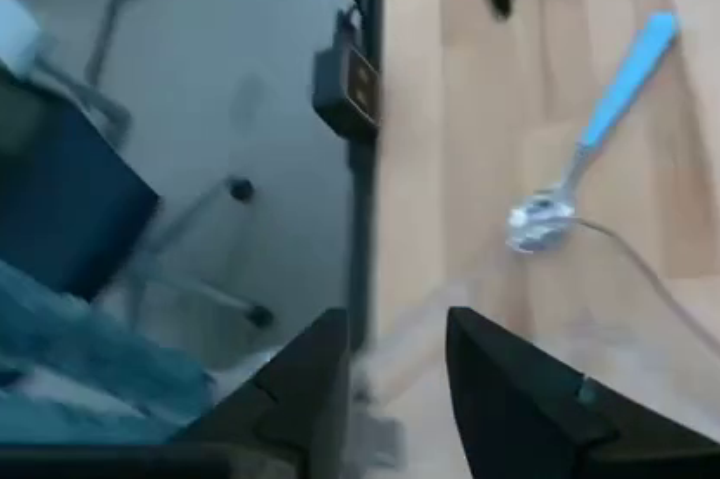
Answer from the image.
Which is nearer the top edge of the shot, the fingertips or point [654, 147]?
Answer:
Point [654, 147] is closer to the top edge than the fingertips.
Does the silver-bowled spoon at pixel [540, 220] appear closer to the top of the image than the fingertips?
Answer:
Yes.
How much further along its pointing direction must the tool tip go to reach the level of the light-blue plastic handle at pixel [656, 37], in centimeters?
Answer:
About 23 cm, forward only.
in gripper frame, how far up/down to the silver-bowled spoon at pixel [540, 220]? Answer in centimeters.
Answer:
It's 4 cm down.
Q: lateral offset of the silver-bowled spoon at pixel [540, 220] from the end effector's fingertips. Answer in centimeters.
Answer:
Close to 10 cm right.
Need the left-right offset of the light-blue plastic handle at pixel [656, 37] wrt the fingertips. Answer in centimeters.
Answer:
17 cm right, roughly.
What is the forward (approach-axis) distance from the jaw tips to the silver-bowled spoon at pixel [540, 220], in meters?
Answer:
Roughly 0.19 m ahead of the tips.
